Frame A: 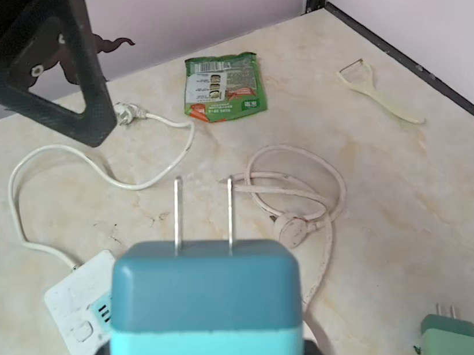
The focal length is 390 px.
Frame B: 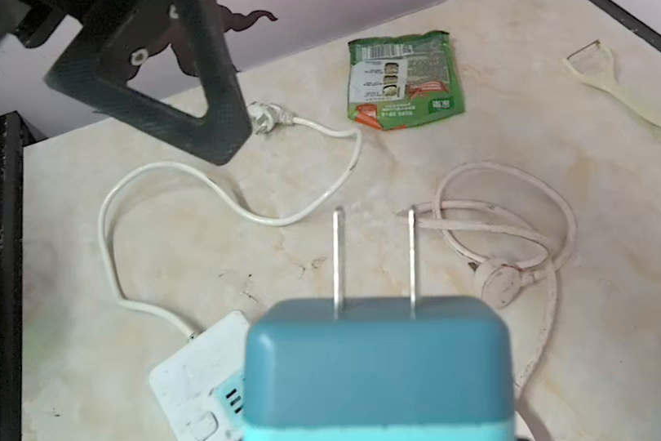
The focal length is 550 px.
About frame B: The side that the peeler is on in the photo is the right.
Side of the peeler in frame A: right.
